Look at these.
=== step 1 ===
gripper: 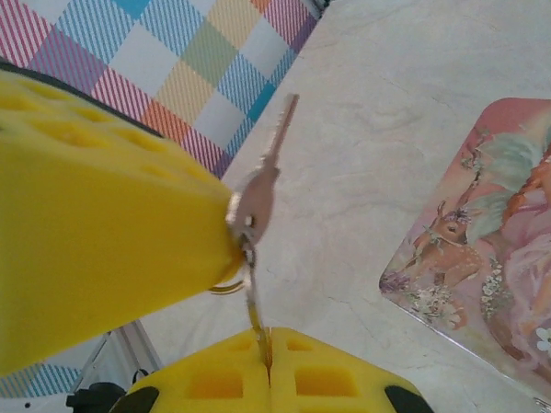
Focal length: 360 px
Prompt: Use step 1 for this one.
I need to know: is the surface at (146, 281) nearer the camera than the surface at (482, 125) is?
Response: Yes.

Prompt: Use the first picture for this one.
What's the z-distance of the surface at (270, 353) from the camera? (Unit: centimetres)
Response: Approx. 7.6 cm.

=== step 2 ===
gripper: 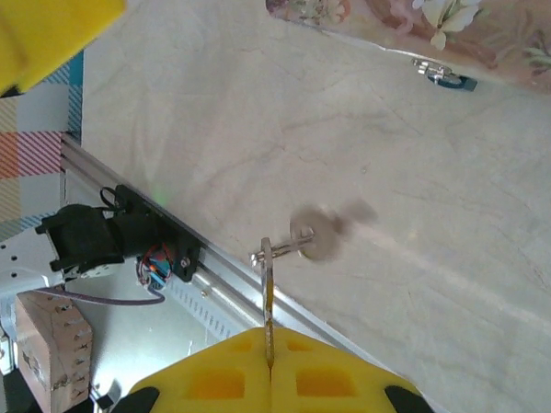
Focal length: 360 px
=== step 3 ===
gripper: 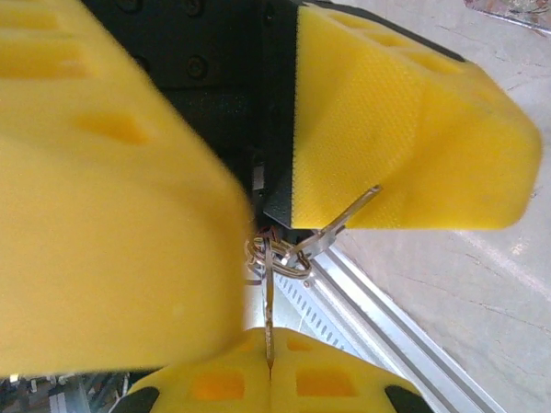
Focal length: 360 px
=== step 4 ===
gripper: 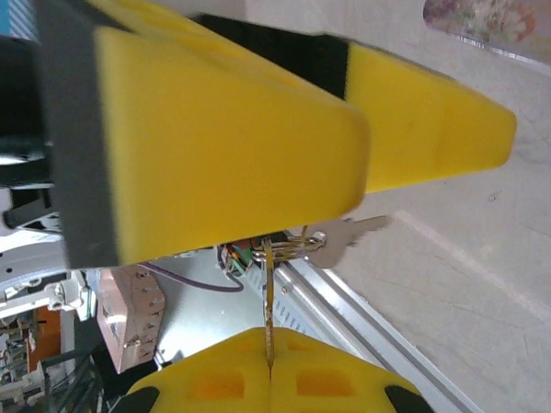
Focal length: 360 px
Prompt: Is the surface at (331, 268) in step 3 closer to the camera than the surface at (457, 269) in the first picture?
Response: No.

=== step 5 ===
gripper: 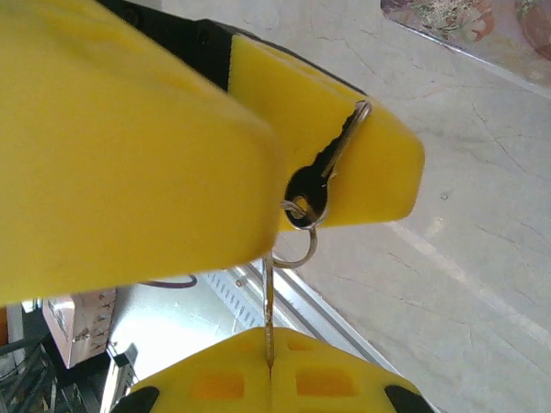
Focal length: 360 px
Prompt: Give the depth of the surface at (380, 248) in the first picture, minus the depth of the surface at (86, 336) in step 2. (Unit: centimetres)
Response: -34.2 cm.

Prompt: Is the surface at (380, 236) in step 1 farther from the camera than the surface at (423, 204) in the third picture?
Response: Yes.

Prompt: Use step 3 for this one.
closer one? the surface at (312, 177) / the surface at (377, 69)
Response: The surface at (377, 69).

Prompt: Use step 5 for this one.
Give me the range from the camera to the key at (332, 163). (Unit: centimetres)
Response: Approx. 8.1 cm.

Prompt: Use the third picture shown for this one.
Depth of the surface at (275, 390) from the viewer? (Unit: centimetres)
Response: Approx. 6.2 cm.

